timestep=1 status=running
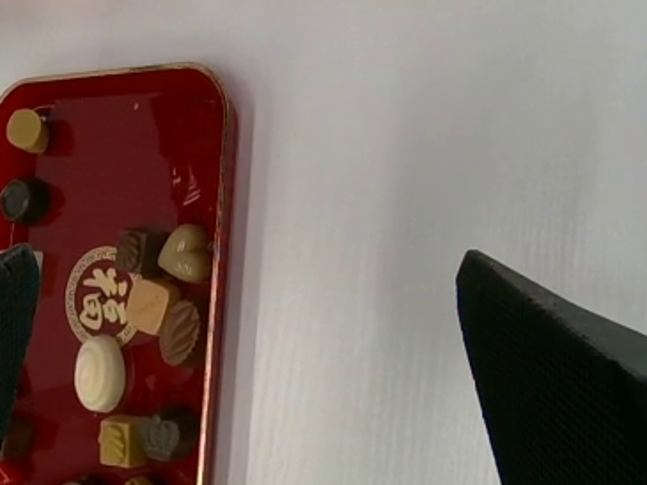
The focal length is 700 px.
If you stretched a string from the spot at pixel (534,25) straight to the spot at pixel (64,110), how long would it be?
Straight line: 256 mm.
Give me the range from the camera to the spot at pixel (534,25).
Its depth is about 286 mm.
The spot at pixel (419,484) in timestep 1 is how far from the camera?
295 mm from the camera.
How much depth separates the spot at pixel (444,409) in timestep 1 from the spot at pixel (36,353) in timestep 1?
That's about 91 mm.
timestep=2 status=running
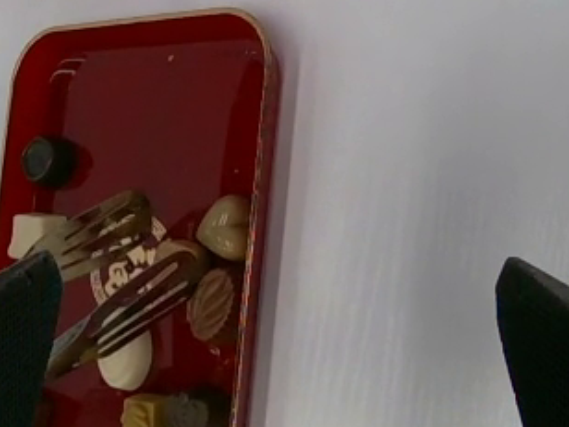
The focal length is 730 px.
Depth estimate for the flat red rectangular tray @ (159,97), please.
359 mm or so.
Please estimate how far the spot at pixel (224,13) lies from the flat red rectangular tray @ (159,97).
roughly 62 mm
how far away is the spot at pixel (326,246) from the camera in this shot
The depth is 306 mm.
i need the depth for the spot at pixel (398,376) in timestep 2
Roughly 285 mm.
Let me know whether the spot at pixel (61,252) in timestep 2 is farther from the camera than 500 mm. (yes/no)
no
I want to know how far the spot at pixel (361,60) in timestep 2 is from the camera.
That's 305 mm.
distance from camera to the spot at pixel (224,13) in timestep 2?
The depth is 318 mm.
